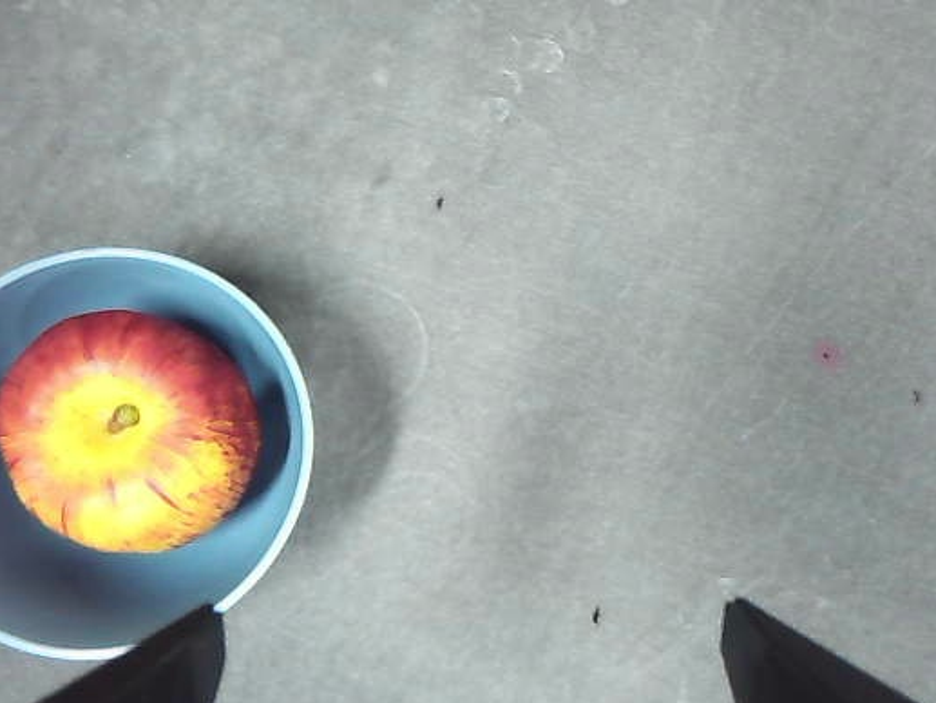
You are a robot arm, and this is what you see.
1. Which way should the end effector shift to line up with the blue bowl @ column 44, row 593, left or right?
left
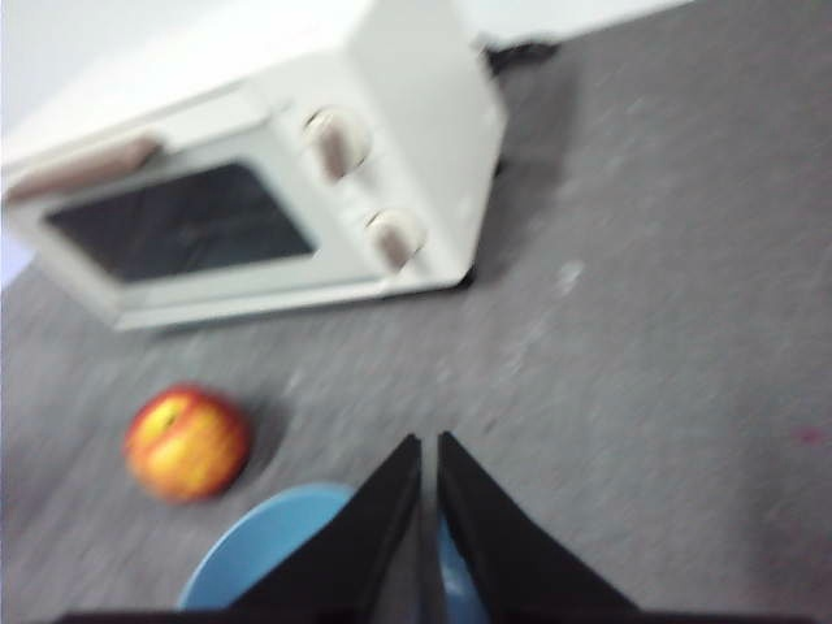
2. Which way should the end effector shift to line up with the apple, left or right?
left
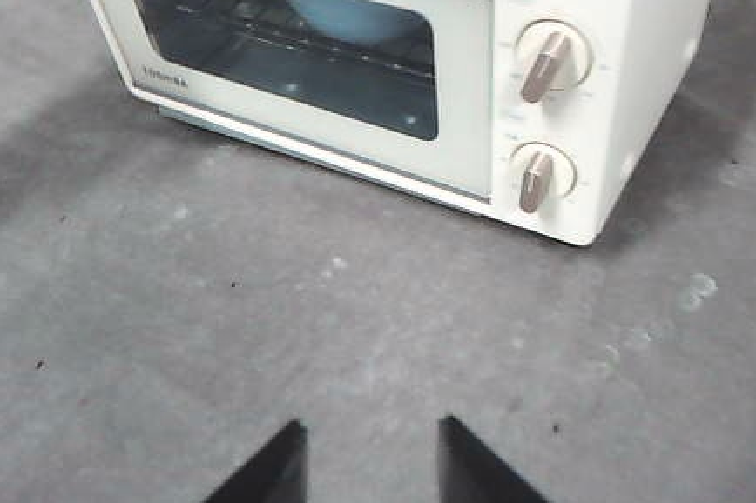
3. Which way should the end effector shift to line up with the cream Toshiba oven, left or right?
right
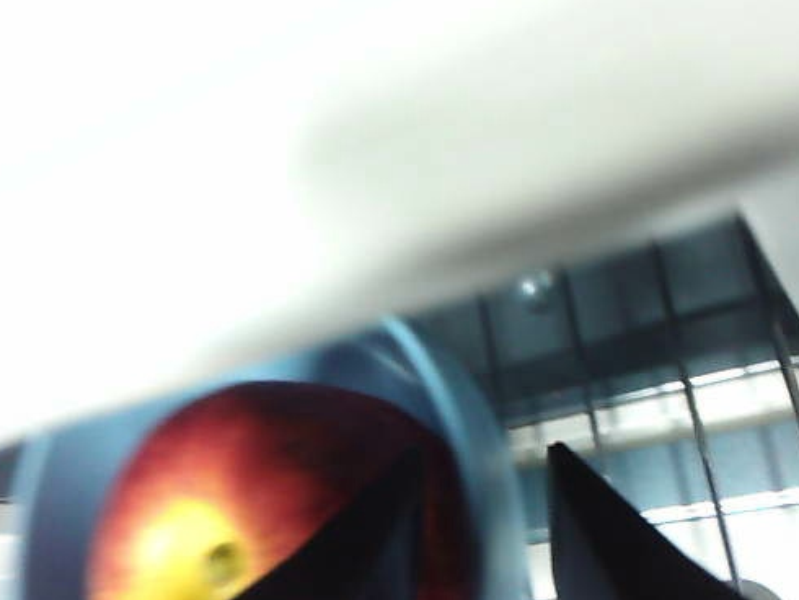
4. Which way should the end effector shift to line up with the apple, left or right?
left
